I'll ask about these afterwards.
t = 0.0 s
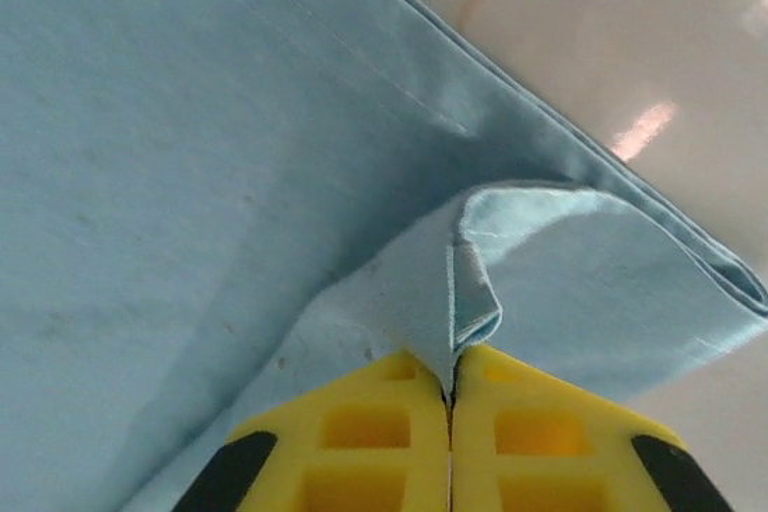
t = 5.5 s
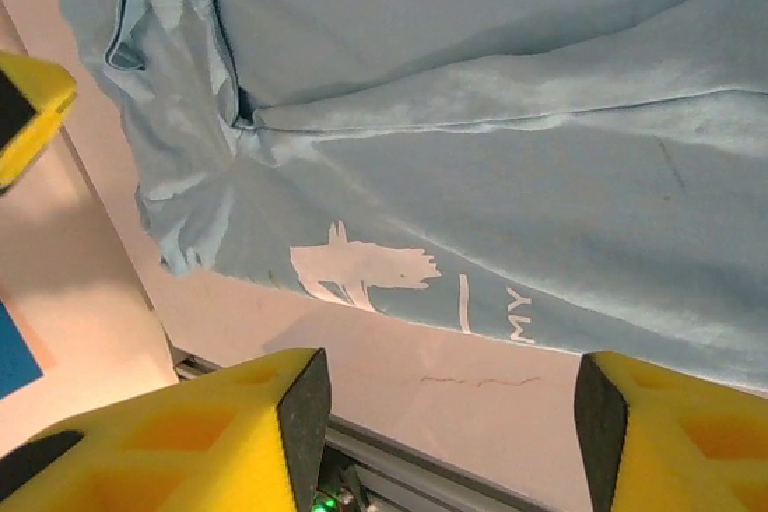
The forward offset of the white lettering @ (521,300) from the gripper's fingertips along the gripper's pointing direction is 0.121 metres.
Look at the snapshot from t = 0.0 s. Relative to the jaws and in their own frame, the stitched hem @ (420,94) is 0.007 metres left, 0.037 metres up and 0.040 metres forward.
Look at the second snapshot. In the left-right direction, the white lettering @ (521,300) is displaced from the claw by 0.031 metres right.
